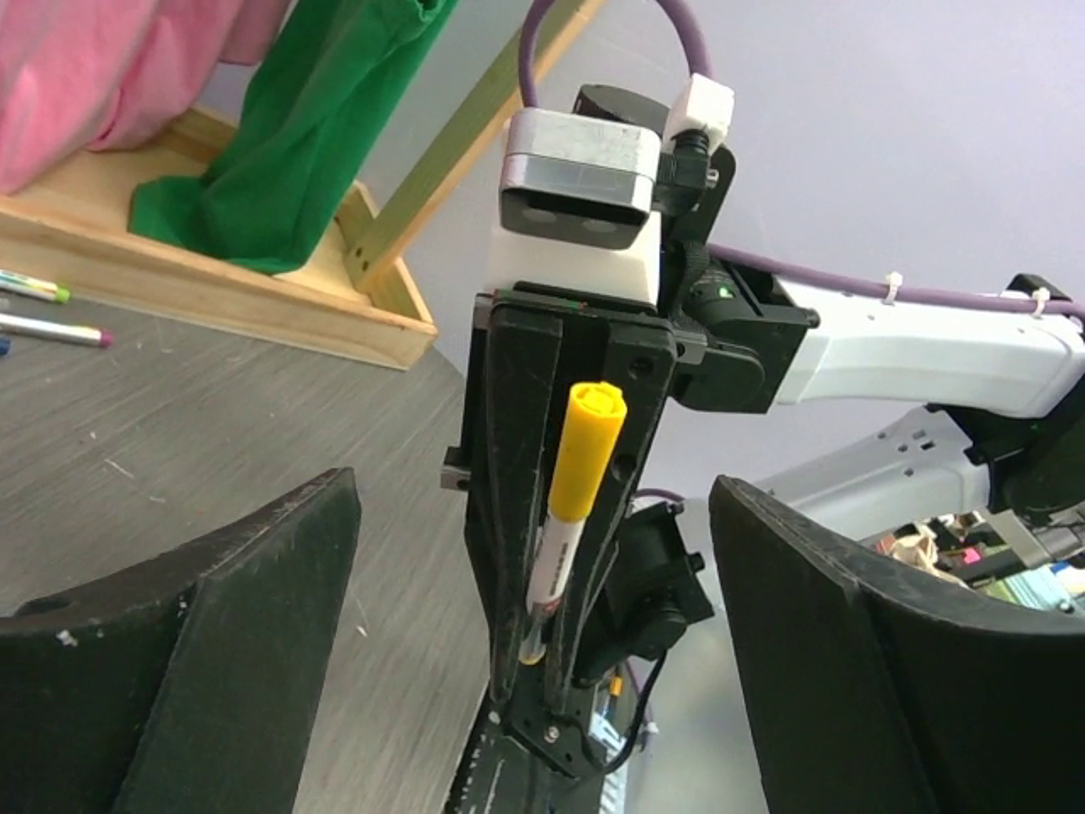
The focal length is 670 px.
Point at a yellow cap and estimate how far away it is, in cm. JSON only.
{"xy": [594, 416], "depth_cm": 13.8}
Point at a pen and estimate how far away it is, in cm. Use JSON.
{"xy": [39, 329], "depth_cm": 38.5}
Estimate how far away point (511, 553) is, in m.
0.21
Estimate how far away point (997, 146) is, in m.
0.59
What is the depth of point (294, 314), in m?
0.53
